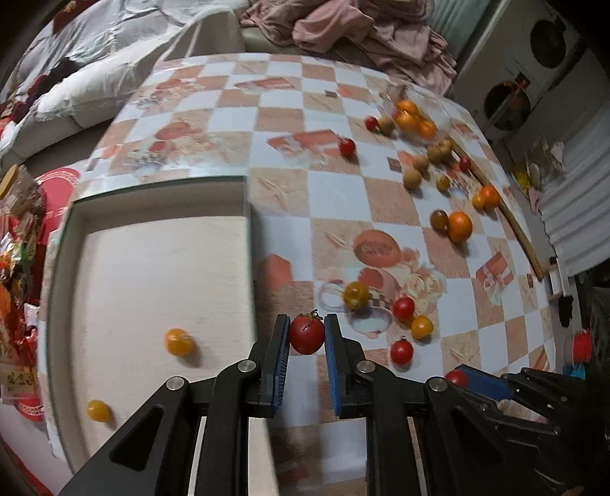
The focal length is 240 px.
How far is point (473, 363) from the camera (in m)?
0.201
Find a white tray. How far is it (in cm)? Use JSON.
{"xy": [152, 267], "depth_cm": 18.0}
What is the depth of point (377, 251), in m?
0.228
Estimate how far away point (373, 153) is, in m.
0.283
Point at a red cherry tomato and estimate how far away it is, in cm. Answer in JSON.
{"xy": [305, 336], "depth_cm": 11.3}
